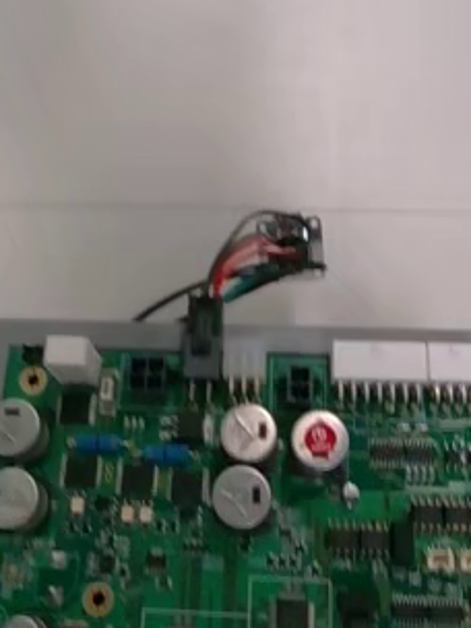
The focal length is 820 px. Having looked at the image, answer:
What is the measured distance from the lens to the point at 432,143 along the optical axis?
0.483 m

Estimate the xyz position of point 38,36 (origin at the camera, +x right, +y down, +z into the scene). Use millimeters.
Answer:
(-132, -186, 527)

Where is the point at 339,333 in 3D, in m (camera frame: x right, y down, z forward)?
(0.036, 0.006, 0.281)

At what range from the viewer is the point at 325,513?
263mm

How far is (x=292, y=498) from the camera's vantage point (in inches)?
10.43

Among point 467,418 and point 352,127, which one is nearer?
point 467,418

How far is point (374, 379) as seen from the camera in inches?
10.55

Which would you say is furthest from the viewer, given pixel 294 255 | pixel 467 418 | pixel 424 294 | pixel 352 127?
pixel 352 127

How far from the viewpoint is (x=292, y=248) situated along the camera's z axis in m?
0.364

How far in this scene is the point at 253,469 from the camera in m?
0.252

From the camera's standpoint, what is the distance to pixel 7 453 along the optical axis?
261 millimetres

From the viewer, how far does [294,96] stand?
19.66 inches

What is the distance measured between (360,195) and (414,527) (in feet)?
0.830

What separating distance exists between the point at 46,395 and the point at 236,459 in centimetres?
7.1

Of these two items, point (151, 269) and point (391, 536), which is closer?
point (391, 536)

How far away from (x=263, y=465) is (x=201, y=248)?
0.724ft

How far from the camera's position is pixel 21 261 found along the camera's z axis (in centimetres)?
46.6

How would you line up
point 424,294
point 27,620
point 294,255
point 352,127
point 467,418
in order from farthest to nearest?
point 352,127 > point 424,294 > point 294,255 > point 467,418 > point 27,620

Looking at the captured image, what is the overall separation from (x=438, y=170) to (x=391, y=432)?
0.823 ft

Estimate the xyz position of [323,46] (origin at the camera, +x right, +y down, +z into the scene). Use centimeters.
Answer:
(5.6, -17.3, 51.2)

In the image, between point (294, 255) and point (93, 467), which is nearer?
point (93, 467)

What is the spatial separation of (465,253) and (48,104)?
271 mm

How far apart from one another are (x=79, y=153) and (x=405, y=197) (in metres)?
0.198
